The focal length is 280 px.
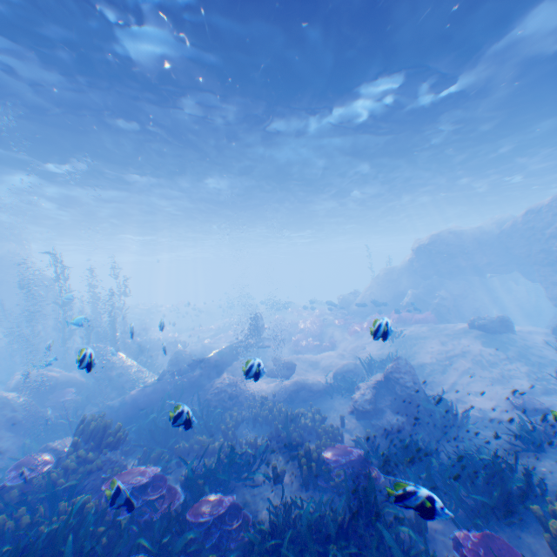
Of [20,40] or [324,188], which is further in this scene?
[324,188]

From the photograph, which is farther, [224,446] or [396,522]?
[224,446]

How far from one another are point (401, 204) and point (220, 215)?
61.6 ft

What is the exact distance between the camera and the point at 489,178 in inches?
882

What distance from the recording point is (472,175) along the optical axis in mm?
21312

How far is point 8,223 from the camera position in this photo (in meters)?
26.2

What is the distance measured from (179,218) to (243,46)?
22.0m

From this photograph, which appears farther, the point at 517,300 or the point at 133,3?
the point at 517,300

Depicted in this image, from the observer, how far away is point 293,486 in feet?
24.4

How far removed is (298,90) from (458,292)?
767 inches

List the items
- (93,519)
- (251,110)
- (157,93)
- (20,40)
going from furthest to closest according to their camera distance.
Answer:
(251,110) → (157,93) → (20,40) → (93,519)

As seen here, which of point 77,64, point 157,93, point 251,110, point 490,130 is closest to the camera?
point 77,64

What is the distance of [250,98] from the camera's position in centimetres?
1093

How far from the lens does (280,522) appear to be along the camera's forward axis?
5824 mm

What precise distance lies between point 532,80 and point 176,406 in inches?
650

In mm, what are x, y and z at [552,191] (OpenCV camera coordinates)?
(26766, -8553, 27234)

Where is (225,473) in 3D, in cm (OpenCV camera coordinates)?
(-135, 502, 716)

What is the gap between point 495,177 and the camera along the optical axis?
22062 millimetres

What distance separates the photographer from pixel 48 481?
6738 millimetres

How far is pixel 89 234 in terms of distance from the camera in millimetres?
33656

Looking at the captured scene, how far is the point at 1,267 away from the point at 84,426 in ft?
79.5

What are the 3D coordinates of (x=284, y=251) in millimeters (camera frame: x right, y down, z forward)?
(1309, -6343, 64438)

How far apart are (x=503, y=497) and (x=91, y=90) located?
16.3 meters
